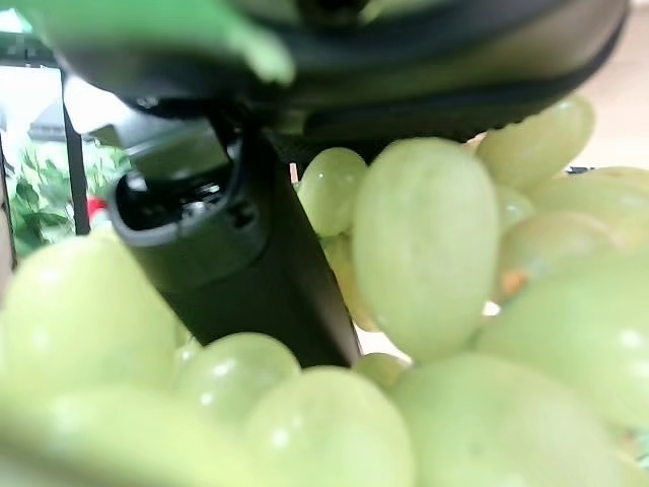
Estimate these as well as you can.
the surface at (562, 138) further from lens than the surface at (436, 107)
A: No
B: Yes
B
i need the depth for the surface at (140, 462)
A: 4.7 cm
B: 2.7 cm
A
Estimate how far from the lens the surface at (556, 96) is.
A: 8.8 cm
B: 5.3 cm
C: 14.5 cm
B
how far away is the surface at (371, 63) from the camera in this shot
A: 2.8 cm
B: 7.2 cm
C: 4.5 cm
D: 11.3 cm
C
Say the depth of the surface at (596, 413).
A: 4.9 cm
B: 1.3 cm
C: 2.6 cm
D: 9.3 cm
A
